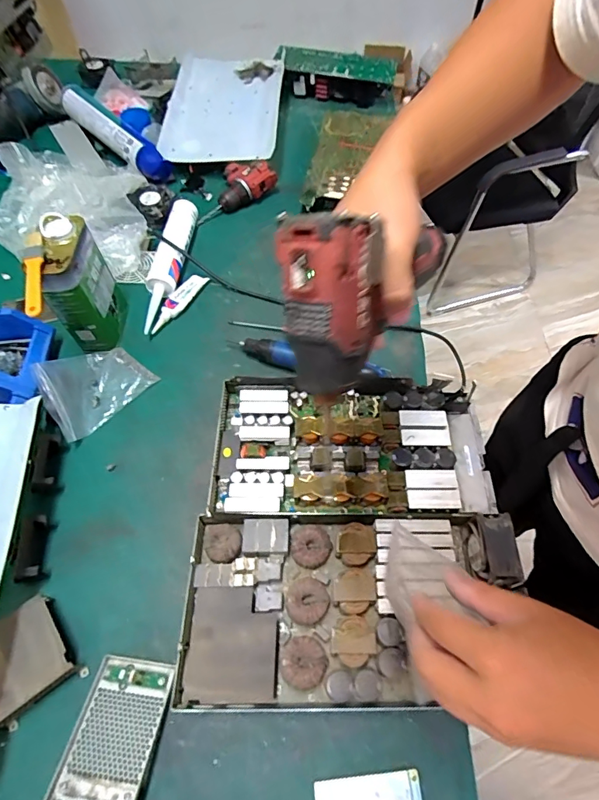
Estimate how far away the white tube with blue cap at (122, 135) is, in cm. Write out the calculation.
Endpoints: (61, 97), (170, 178)
Actual size ≈ 29.6 cm
Size in the image = √((170 − 61)² + (178 − 97)²) = 136 px
Focal length ≈ 440 px
Distance from the camera = focal length × actual size / size in the image = 440 × 29.6 / 136 = 95.8 cm
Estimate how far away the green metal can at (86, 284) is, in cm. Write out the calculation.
Endpoints: (43, 216), (110, 350)
Actual size ≈ 23.2 cm
Size in the image = √((110 − 43)² + (350 − 216)²) = 150 px
Distance from the camera = focal length × actual size / size in the image = 440 × 23.2 / 150 = 68.1 cm
